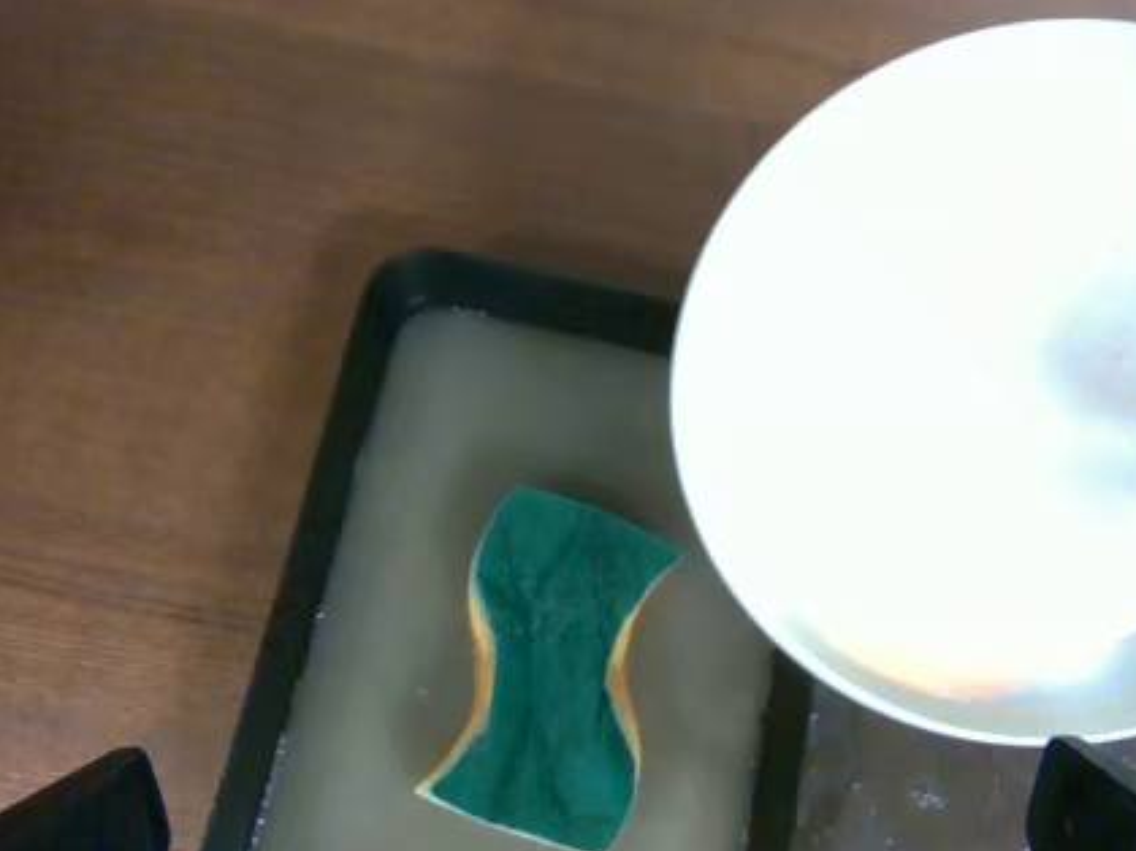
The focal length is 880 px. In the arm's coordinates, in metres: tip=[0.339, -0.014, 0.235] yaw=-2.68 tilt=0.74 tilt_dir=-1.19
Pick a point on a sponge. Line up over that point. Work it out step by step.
Sponge: at (538, 768)
Going straight down, the gripper lands at: (550, 752)
Offset right in the picture ≈ -0.005 m
Offset up in the picture ≈ -0.005 m
Picture right, in the arm's axes = (cos(yaw), sin(yaw)) = (cos(-2.68), sin(-2.68)) = (-0.895, -0.445)
Picture up, in the arm's axes = (-sin(yaw), cos(yaw)) = (0.445, -0.895)
Move = offset right · picture right + offset up · picture up = -0.005 · (-0.895, -0.445) + (-0.005) · (0.445, -0.895) = (0.002, 0.007) m
New position = tip + move = (0.339, -0.014) + (0.002, 0.007) = (0.341, -0.007) m
Length of the move = √(0.002² + 0.007²) = 0.007 m
Lined up before the move (within 0.02 m)? 0.007 < 0.02, so yes
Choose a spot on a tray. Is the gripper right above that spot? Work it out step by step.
Tray: at (429, 280)
Going straight down, the gripper lands at: (550, 752)
Offset right in the picture ≈ -0.054 m
Offset up in the picture ≈ 0.179 m
Picture right, in the arm's axes = (cos(yaw), sin(yaw)) = (cos(-2.68), sin(-2.68)) = (-0.895, -0.445)
Picture up, in the arm's axes = (-sin(yaw), cos(yaw)) = (0.445, -0.895)
Move = offset right · picture right + offset up · picture up = -0.054 · (-0.895, -0.445) + 0.179 · (0.445, -0.895) = (0.128, -0.136) m
New position = tip + move = (0.339, -0.014) + (0.128, -0.136) = (0.467, -0.150) m
Length of the move = √(0.128² + (-0.136)²) = 0.187 m
Lined up (within 0.02 m)? 0.187 ≥ 0.02, so no
